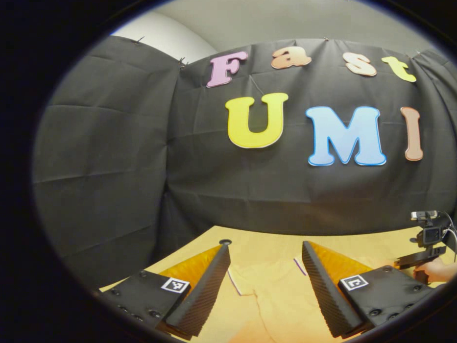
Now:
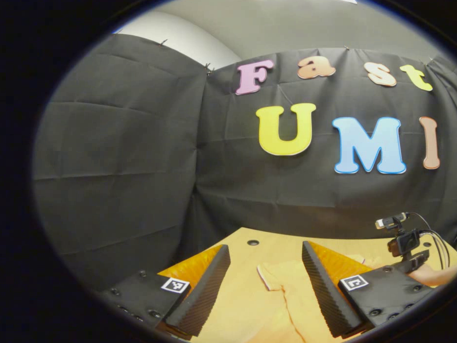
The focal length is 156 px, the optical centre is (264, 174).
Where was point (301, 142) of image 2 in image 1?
[272, 133]
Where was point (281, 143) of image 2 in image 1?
[251, 135]
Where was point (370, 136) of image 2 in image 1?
[347, 126]
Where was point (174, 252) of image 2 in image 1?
[151, 254]
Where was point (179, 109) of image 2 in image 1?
[149, 105]
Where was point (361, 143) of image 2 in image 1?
[336, 134]
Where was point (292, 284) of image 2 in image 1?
[266, 288]
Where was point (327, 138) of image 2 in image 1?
[301, 129]
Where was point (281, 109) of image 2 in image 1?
[251, 99]
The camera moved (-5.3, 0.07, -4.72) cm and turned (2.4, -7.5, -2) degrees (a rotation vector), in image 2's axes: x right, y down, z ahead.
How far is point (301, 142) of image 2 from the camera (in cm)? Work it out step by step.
In image 1: (272, 133)
Lens distortion: too large to triangulate
Estimated depth ≈ 82.7 cm
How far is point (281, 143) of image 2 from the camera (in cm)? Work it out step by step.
In image 1: (251, 135)
Lens distortion: too large to triangulate
Estimated depth ≈ 87.0 cm
